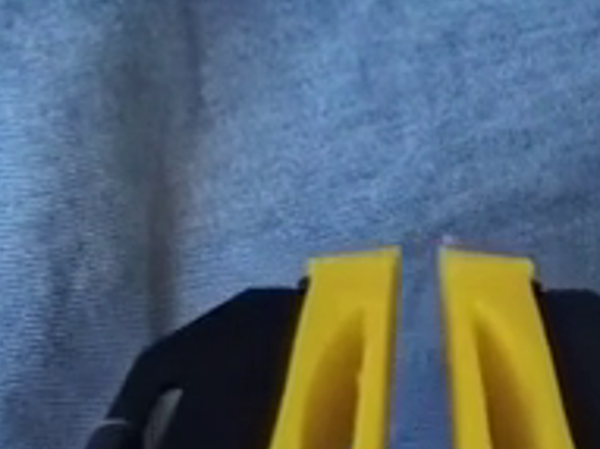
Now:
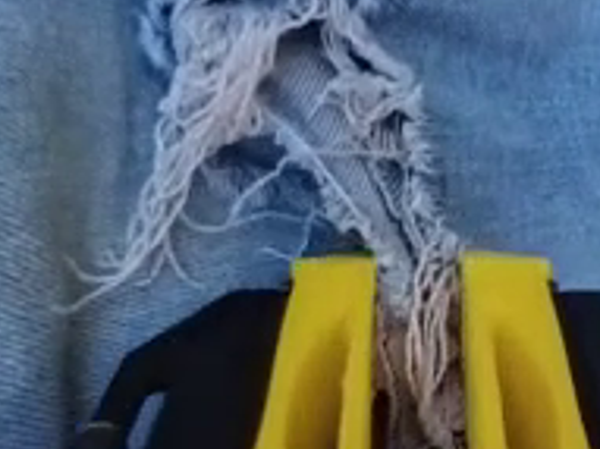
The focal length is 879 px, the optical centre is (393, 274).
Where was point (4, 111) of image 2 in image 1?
[85, 102]
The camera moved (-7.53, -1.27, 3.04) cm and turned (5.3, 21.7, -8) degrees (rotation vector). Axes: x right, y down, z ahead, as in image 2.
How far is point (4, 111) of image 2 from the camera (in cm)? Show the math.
In image 1: (85, 102)
Lens distortion: too large to triangulate
Depth: about 13.5 cm
